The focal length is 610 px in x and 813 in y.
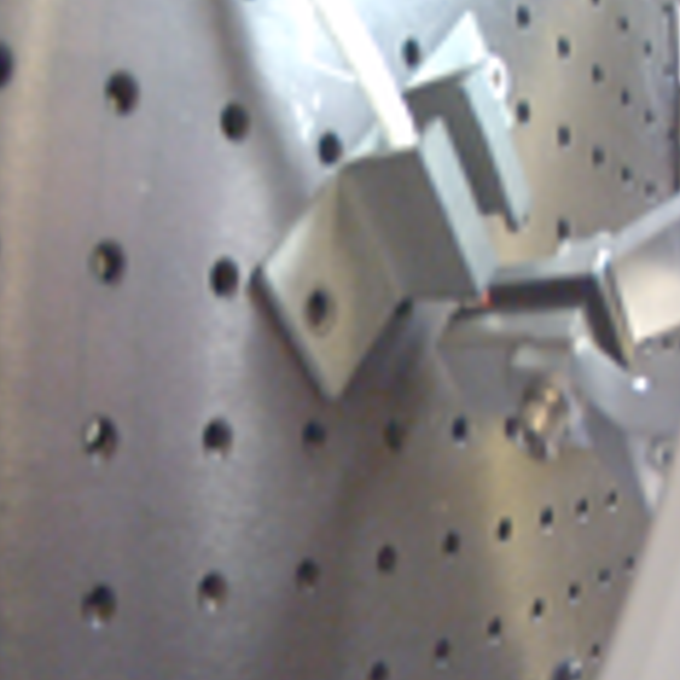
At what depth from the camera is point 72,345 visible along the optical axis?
4.09 inches

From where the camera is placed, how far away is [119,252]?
0.111 meters

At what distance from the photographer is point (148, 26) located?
0.359 feet

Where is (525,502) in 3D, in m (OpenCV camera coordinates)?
(0.060, 0.039, 0.189)

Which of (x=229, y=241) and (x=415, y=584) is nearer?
(x=229, y=241)

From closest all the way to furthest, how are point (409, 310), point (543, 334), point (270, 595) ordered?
point (543, 334), point (270, 595), point (409, 310)

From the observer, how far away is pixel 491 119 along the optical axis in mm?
128

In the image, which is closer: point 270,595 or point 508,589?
point 270,595

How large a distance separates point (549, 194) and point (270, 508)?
12.1 centimetres

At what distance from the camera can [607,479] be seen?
22.3 centimetres

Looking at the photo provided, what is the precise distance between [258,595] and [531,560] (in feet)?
0.342

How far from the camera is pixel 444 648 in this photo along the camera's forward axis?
0.563 ft

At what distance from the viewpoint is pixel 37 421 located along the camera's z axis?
10.0 centimetres

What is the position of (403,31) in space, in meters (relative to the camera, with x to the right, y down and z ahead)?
(0.017, -0.060, 0.150)

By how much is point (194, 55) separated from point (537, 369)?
0.081 m

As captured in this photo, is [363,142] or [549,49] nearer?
[363,142]

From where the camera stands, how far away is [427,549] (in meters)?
0.161

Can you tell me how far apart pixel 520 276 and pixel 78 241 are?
8.8 centimetres

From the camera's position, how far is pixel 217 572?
0.125 meters

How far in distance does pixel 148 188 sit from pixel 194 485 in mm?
45

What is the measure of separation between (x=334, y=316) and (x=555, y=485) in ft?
0.350

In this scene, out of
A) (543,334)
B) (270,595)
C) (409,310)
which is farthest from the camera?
(409,310)

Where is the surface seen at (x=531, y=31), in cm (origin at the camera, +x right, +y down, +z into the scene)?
(6.3, -7.6, 18.4)
